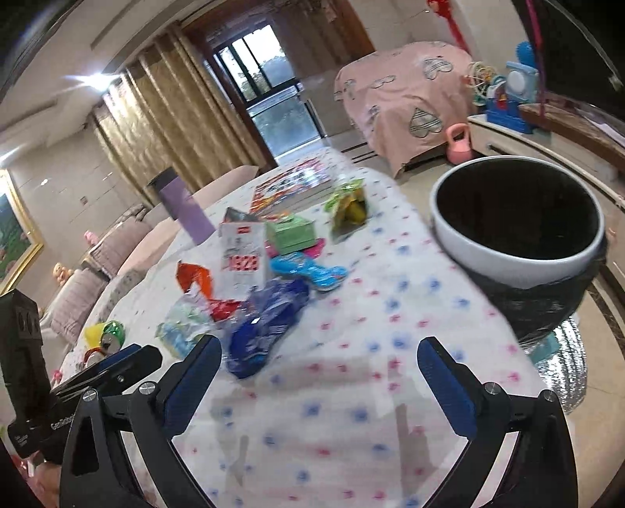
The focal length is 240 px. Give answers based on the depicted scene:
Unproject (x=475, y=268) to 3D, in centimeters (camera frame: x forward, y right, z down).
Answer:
(16.5, 12.8, 0.0)

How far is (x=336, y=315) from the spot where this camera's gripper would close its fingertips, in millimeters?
86

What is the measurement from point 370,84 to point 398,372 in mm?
1812

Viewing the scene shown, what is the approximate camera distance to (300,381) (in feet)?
0.577

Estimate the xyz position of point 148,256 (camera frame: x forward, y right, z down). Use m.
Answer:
(1.503, -1.288, -0.092)

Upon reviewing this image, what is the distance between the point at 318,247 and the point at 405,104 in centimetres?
129.9

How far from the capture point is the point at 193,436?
167 mm

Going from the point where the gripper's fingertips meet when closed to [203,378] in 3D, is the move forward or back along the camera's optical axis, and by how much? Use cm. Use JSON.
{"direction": "back", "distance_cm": 4.6}

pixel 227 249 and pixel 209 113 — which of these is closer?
pixel 227 249

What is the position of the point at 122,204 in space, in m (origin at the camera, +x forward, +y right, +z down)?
(2.252, -2.518, -0.820)

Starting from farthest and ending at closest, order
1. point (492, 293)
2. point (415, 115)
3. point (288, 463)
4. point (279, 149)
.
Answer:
point (279, 149) → point (415, 115) → point (492, 293) → point (288, 463)

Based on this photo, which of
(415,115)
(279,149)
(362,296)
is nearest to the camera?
(362,296)

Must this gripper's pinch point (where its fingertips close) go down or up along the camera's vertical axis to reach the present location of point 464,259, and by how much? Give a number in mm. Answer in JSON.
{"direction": "up", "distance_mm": 44}

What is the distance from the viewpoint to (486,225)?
284 mm

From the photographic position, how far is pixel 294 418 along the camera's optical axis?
0.155m

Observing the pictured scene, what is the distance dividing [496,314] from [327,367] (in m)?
0.137

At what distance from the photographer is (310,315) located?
22.8cm

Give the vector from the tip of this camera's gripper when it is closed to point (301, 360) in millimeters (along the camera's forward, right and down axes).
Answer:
(62, -14, 41)

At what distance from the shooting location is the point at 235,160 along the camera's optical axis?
212.0 cm

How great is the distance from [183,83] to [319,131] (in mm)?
2269

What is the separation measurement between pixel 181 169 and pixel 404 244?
263.0 cm

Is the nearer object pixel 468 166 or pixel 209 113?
pixel 468 166

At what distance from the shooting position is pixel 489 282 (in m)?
0.156

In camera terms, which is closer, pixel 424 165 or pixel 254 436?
pixel 254 436

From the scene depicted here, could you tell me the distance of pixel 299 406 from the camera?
0.527 feet

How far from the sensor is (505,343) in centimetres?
12.2

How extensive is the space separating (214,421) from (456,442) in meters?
0.198
